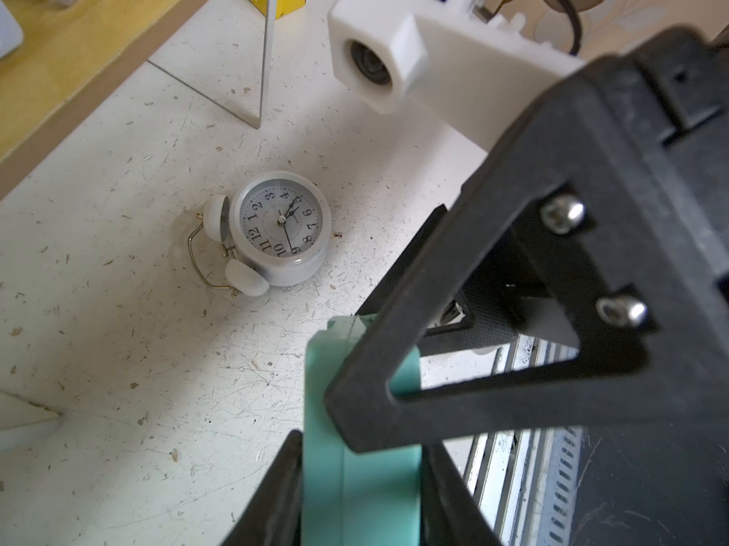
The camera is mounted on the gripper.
Q: Seen from the camera, which is farther off, the spot at (112, 344) or the spot at (245, 70)?
A: spot at (245, 70)
Q: Seen from the camera, which is farther off, the spot at (54, 144) or the spot at (543, 424)?
A: spot at (54, 144)
Q: Seen from the camera, which is farther off, the spot at (43, 39) or the spot at (134, 441)?
A: spot at (134, 441)
